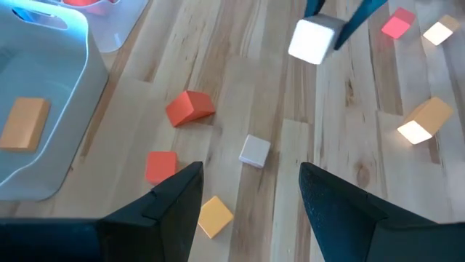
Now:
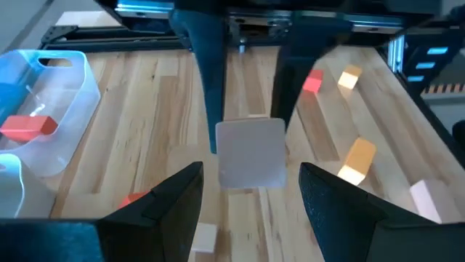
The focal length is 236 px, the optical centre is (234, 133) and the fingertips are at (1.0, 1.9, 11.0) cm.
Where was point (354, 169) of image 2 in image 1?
[419, 127]
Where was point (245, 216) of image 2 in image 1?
[297, 143]
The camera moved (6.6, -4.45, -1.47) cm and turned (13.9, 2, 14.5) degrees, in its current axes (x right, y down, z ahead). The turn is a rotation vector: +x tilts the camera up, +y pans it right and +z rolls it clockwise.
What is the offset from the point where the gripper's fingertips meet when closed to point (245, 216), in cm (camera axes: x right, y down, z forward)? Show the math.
In image 1: (297, 143)
Lens distortion: small
With the camera's turn undone = (297, 143) rotated by (-13.9, -2, -14.5) degrees = (298, 185)
Disparity in x = 298 - 245 = 53 px
Pixels from centre = 298 - 234 = 64 px
Depth = (focal length * move right - pixels from centre * move ahead) / disparity = (236 * 6.6 - 64 * (-1.47)) / 53 = (1557.6 - (-94.08)) / 53 = 1651.68 / 53 = 31.2 cm
Right of the camera ~ 1.6 cm
Down from the camera ~ 11.0 cm
Offset = (right, down, depth) - fingertips = (1.6, 11.0, 31.2) - (1.0, 1.9, 11.0) = (0.6, 9.1, 20.2) cm
Between the fingers? no
